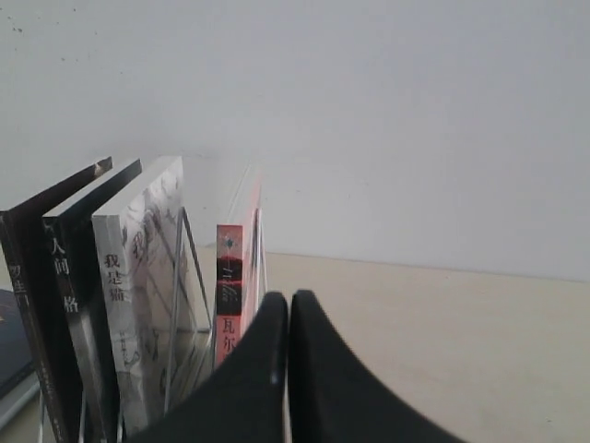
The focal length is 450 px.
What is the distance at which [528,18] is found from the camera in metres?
0.547

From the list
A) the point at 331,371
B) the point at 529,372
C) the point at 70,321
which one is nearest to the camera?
the point at 331,371

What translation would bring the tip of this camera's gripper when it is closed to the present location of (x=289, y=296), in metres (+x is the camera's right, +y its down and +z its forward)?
(-0.005, 0.086, 0.449)

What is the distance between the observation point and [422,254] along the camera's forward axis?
0.678 meters

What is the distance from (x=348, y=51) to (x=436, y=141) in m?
0.168

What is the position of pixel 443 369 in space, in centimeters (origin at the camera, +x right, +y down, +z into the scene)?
(15.5, 17.2, 47.2)

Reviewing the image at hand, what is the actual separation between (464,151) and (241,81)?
31.8cm

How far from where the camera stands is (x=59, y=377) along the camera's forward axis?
332 millimetres

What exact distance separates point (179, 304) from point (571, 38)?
1.773ft

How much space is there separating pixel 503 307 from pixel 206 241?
43.6 centimetres

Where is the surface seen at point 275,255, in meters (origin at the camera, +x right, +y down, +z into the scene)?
(-0.029, 0.081, 0.706)

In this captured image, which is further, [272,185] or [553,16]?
[272,185]

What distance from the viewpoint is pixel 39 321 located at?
1.027ft

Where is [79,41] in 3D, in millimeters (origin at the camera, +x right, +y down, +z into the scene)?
(-299, -226, 642)

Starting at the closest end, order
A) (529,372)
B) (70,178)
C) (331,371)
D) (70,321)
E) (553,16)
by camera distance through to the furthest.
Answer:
1. (331,371)
2. (70,321)
3. (70,178)
4. (529,372)
5. (553,16)

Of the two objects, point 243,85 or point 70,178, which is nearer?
point 70,178

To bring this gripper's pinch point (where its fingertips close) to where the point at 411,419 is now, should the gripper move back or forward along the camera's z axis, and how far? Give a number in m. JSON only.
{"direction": "back", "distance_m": 0.055}

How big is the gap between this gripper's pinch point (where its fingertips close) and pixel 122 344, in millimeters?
241

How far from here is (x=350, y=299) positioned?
1.945 feet

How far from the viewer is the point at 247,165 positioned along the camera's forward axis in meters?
0.670

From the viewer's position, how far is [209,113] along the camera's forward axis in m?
0.651

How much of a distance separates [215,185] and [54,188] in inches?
14.10

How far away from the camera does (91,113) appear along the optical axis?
678 millimetres

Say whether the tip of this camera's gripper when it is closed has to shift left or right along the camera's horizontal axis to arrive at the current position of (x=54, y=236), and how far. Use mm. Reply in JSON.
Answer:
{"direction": "left", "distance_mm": 149}

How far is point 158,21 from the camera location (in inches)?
24.22

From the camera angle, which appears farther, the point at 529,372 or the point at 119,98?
the point at 119,98

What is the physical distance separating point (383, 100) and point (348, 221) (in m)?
0.182
